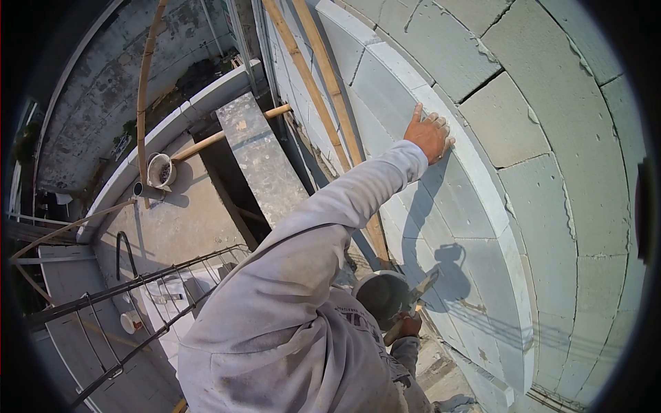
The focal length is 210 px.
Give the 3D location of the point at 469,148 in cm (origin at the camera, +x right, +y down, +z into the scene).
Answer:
(34.5, -15.5, 42.6)

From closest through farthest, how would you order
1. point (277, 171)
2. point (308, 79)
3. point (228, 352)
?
1. point (228, 352)
2. point (308, 79)
3. point (277, 171)

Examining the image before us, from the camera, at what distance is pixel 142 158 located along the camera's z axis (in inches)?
36.78

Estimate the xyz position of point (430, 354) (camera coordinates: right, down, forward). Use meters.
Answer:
(1.090, 1.557, 1.728)

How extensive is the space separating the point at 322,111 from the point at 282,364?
2.552ft

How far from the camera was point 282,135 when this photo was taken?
230.3 cm

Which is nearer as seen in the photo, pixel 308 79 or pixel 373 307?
pixel 308 79

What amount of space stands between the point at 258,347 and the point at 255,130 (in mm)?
1441

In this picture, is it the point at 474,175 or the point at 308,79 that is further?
the point at 308,79

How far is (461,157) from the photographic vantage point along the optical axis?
1.380 feet

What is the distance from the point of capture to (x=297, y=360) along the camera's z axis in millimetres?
132

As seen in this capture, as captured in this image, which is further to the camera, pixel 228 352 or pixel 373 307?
pixel 373 307

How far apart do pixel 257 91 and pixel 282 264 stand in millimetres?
1833

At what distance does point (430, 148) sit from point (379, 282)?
0.749 meters

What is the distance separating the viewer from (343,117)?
696 mm

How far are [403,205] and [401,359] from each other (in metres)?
0.579

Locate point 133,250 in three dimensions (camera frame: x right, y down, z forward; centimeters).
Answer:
(-177.0, 35.7, 126.0)

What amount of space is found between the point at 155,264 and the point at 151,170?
2.589 feet

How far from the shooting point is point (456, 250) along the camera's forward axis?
25.02 inches

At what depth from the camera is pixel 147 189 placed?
1093 mm

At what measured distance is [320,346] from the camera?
150 mm

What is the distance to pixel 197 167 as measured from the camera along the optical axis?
4.414 ft

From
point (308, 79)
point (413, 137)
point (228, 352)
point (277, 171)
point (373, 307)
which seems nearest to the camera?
point (228, 352)
